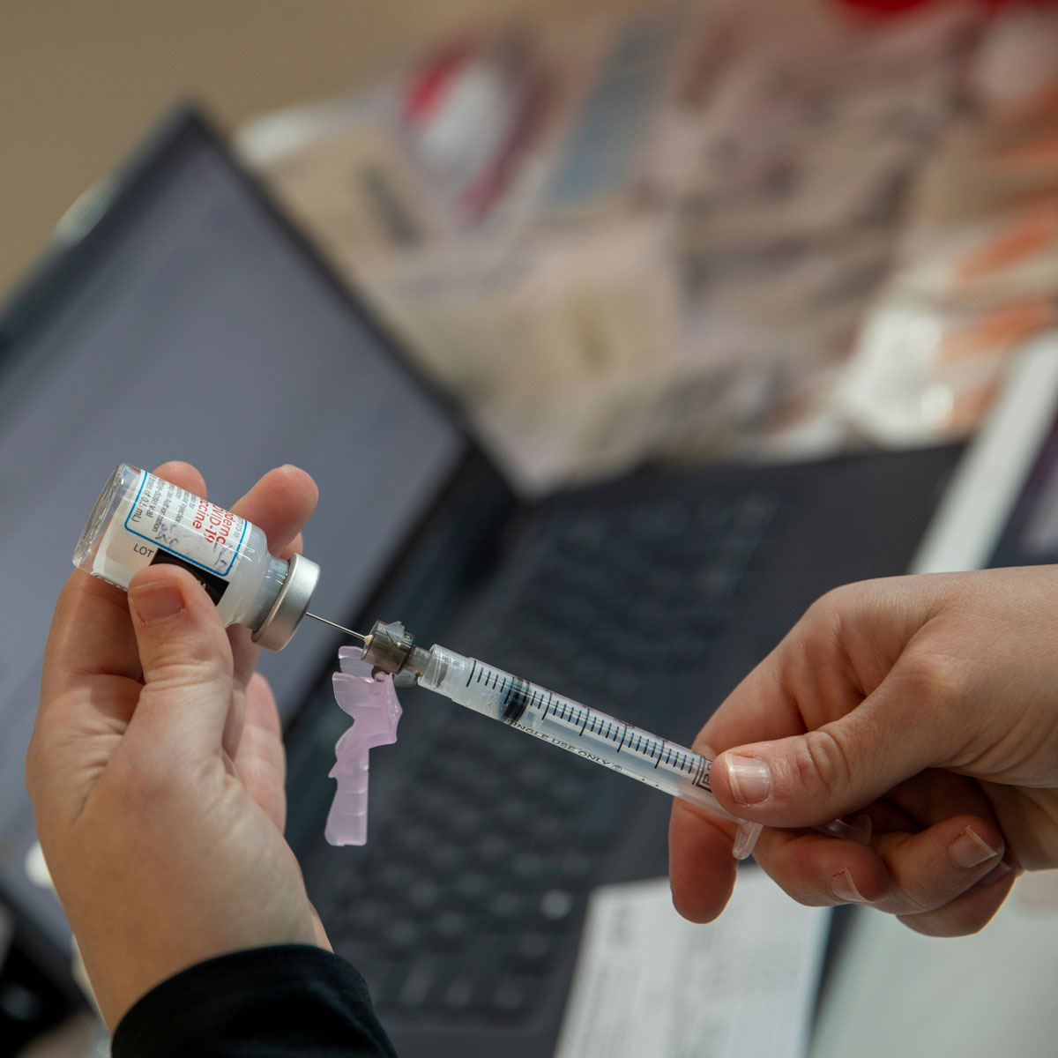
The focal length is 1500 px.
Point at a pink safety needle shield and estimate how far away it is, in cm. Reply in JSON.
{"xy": [358, 741], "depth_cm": 32.7}
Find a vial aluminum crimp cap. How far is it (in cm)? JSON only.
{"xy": [289, 604], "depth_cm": 31.6}
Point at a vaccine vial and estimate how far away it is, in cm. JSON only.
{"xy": [197, 548], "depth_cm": 30.3}
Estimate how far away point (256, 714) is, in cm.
35.6
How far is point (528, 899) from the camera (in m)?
0.402
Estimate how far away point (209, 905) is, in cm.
27.8
